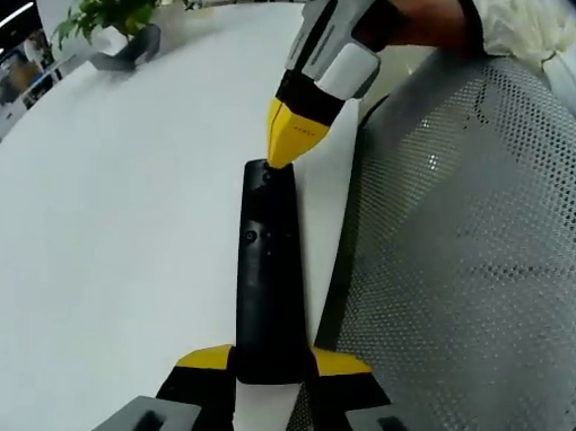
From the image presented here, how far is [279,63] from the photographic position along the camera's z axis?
322 mm

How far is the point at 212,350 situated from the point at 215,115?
230mm

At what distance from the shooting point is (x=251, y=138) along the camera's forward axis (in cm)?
21.5

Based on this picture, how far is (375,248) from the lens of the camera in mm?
150

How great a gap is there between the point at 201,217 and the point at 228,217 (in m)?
0.02

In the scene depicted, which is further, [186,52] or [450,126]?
[186,52]

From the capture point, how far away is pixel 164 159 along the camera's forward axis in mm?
200

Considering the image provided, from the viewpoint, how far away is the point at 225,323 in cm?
12.7

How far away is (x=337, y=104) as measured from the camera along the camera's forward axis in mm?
121

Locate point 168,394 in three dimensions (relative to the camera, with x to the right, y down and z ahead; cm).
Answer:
(-4.0, 6.0, 5.6)

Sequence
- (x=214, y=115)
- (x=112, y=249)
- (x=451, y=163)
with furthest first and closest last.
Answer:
(x=214, y=115) → (x=112, y=249) → (x=451, y=163)

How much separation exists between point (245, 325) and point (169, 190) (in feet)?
0.43

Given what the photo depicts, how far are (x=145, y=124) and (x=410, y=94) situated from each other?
28.5 centimetres

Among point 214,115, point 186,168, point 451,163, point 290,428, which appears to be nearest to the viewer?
point 290,428

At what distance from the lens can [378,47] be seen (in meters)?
0.10

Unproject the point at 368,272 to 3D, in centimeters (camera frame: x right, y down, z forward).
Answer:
(5.2, 3.6, 14.5)

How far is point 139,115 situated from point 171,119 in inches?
2.42

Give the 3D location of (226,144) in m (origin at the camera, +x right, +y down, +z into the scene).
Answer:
(-0.056, -0.066, 0.210)

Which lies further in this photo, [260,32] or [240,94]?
[260,32]

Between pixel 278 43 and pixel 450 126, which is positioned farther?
pixel 278 43

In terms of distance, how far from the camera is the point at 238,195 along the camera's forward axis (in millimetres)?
178

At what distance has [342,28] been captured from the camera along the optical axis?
8.7 centimetres

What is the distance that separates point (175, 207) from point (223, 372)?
0.13m
